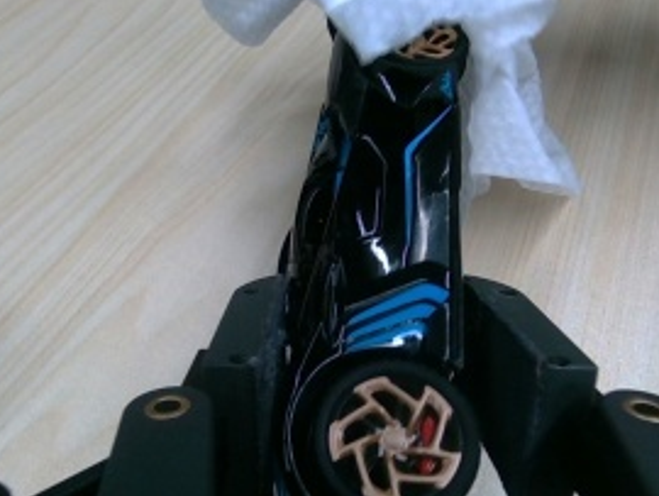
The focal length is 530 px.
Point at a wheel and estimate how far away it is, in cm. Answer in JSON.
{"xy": [396, 450], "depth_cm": 7.1}
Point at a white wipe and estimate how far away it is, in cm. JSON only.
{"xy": [511, 142], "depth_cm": 13.9}
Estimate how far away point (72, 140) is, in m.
0.195
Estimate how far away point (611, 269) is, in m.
0.162
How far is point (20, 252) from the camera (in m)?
0.166
